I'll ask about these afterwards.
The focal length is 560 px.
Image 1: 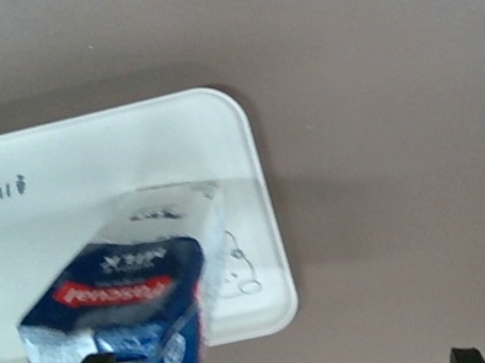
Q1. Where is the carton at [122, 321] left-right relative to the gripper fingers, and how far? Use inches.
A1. 3.4 in to the left

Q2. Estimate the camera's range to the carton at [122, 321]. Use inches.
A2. roughly 10.9 in

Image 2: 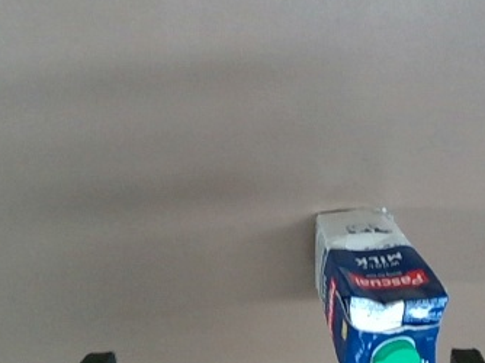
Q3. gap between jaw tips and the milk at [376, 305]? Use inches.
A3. roughly 8.3 in

